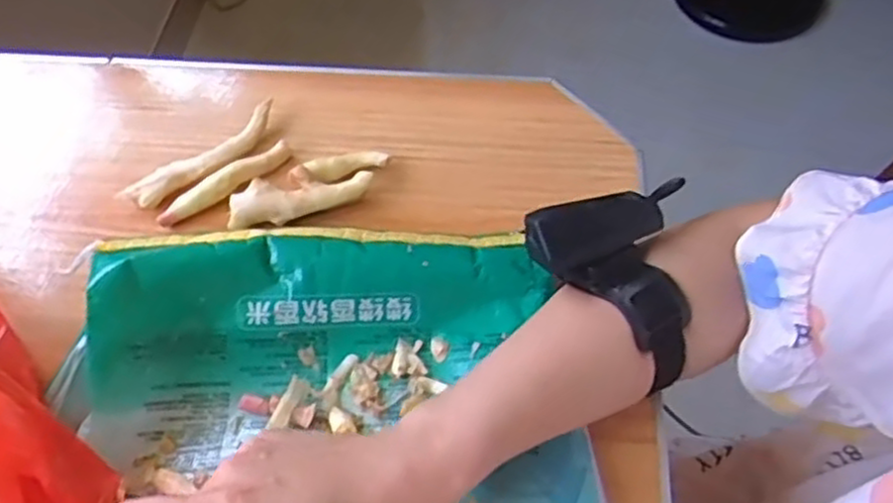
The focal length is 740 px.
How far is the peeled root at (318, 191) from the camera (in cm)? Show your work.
Edges: (229, 211), (389, 158)
True size ≈ 11.4 cm
Size in pixels = √((389 - 229)² + (211 - 158)²) = 169 px
Distance from the camera = focal length · true size / size in pixels = 740 · 11.4 / 169 = 49.9 cm
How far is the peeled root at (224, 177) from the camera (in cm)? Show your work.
Edges: (157, 222), (288, 145)
True size ≈ 10.4 cm
Size in pixels = √((288 - 157)² + (222 - 145)²) = 152 px
Distance from the camera = focal length · true size / size in pixels = 740 · 10.4 / 152 = 50.6 cm
